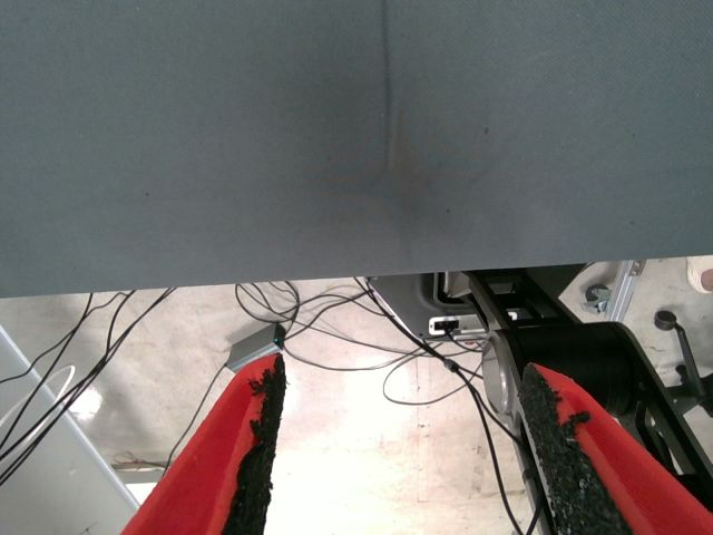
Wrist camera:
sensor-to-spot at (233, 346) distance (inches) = 60
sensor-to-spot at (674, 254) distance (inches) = 10
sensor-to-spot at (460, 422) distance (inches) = 73
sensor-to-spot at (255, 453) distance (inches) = 3
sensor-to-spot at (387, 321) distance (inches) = 58
